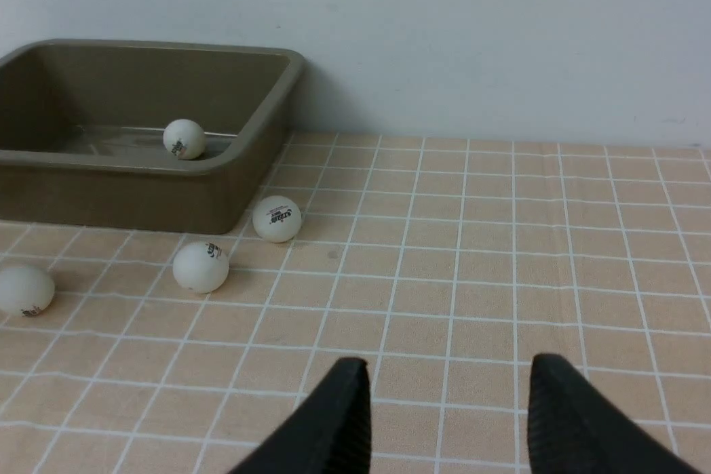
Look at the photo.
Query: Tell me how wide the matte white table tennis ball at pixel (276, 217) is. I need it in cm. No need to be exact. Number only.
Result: 4
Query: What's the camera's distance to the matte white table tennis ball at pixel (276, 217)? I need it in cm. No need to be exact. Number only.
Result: 51
